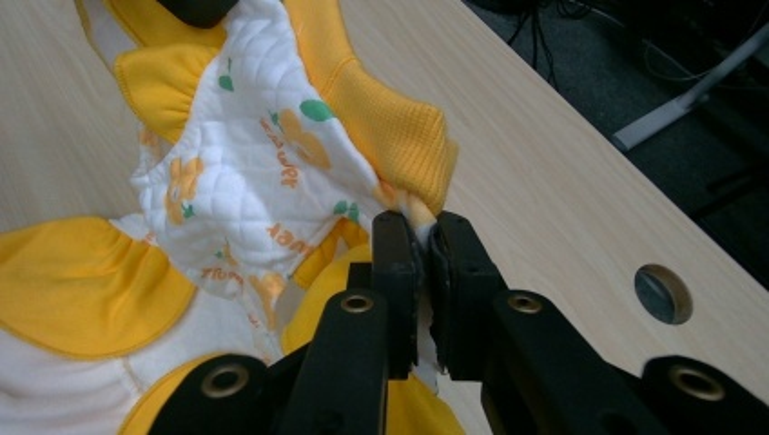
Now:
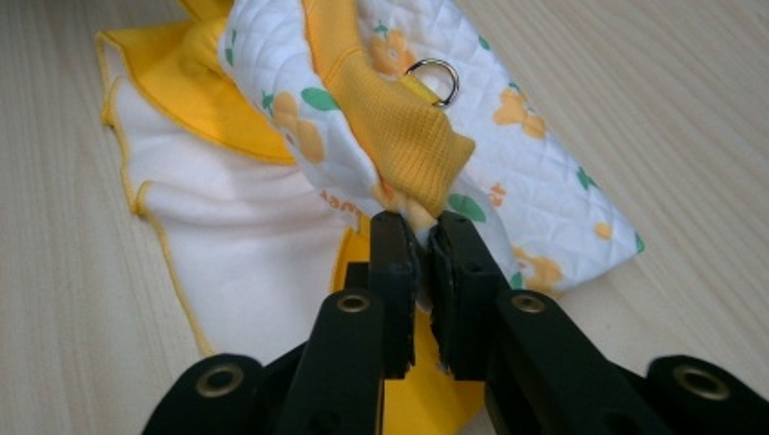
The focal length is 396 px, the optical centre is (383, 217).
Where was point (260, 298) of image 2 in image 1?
out of view
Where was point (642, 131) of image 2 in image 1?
hidden
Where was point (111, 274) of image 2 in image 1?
out of view
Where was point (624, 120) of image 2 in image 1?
hidden
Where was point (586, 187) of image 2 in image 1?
hidden
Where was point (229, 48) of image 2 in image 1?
moved
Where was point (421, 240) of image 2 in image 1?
moved
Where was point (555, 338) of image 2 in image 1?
on the gripper
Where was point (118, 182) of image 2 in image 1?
out of view
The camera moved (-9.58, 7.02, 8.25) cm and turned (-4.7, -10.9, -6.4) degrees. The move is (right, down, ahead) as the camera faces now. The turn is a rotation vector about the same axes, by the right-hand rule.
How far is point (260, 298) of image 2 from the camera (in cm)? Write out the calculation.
Same point in image 1: out of view, so can't triangulate
Estimated depth ≈ 15.6 cm
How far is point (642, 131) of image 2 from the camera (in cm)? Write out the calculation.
Same point in image 1: hidden, so can't triangulate
Estimated depth ≈ 19.4 cm
